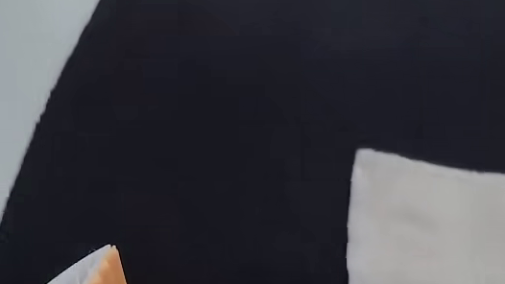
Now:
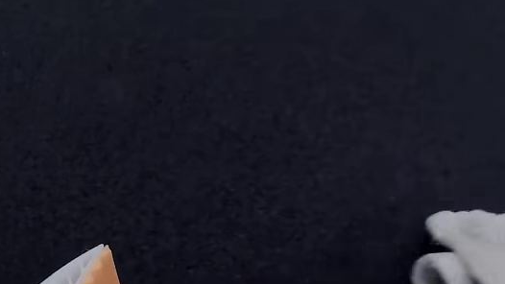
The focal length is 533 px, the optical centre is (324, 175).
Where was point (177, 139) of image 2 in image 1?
[214, 271]
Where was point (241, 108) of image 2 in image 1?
[268, 251]
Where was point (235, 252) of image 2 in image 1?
out of view
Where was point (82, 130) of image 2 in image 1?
[140, 250]
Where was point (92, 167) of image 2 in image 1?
[146, 282]
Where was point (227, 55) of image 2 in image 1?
[263, 201]
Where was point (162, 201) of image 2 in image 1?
out of view
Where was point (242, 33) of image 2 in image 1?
[279, 181]
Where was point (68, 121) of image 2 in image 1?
[129, 240]
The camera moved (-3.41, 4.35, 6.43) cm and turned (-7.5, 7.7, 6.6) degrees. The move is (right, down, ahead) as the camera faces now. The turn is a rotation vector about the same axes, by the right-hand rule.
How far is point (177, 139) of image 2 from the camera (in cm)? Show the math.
In image 1: (214, 271)
Lens distortion: too large to triangulate
Depth by eye ≈ 23.5 cm
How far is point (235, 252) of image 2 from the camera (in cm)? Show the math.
In image 1: out of view, so can't triangulate
Depth by eye ≈ 21.3 cm
